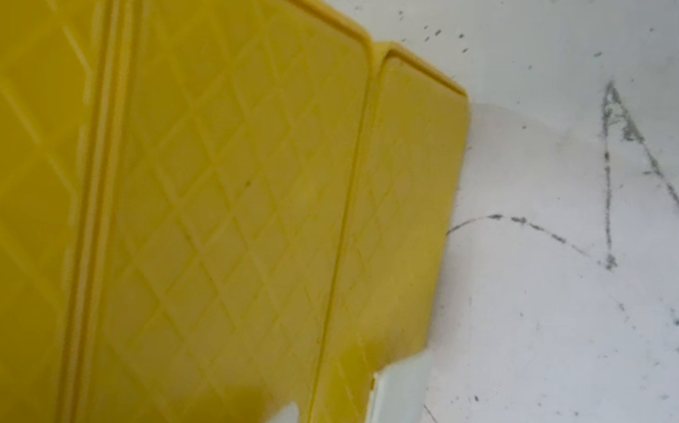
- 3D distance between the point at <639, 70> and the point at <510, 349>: 0.085 meters.
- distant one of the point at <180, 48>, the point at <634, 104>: The point at <634, 104>.
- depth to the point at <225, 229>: 0.094 meters.
